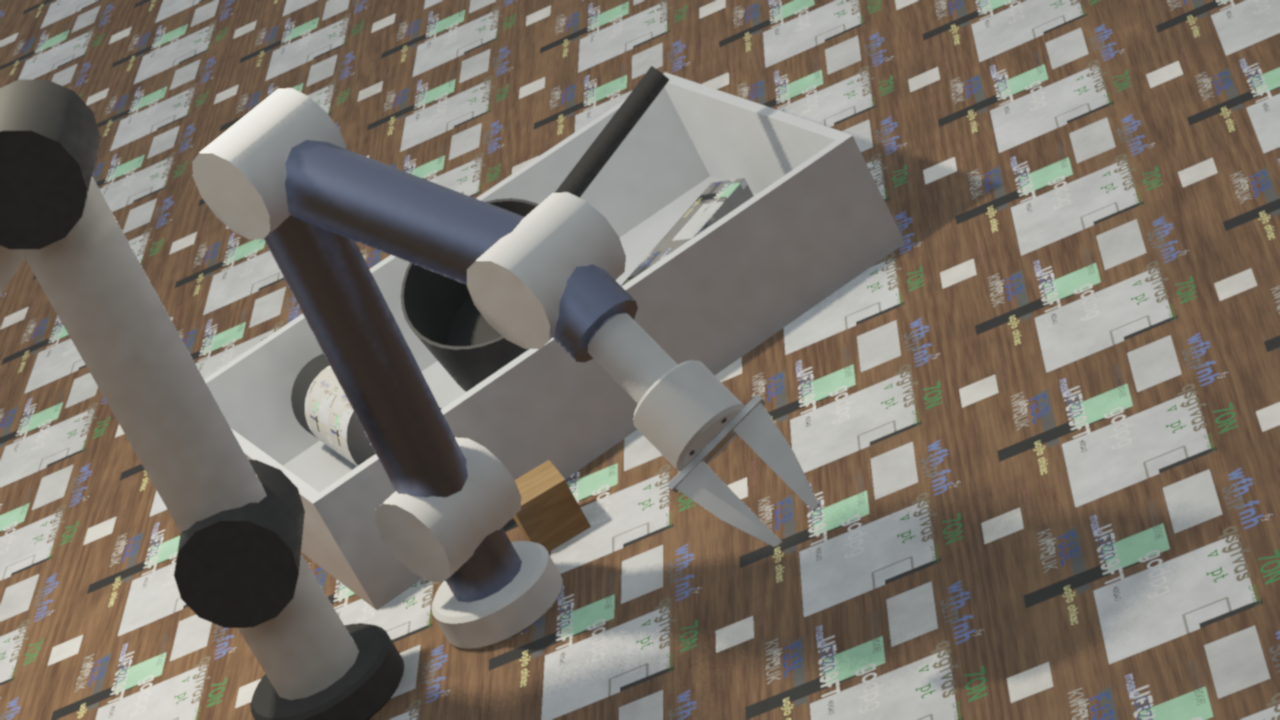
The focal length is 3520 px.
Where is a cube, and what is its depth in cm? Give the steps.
Pixel: (548, 508)
Opposite edges: (524, 474), (564, 541)
Apparent size = sqrt((564 - 524)^2 + (541 - 474)^2) = 78 px
Real size ≈ 6.9 cm
Depth = focal length * real size / apparent size = 3520 * 6.9 / 78 = 311.4 cm
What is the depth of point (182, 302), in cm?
399.7
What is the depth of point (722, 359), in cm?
320.9
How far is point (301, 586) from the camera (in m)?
2.931
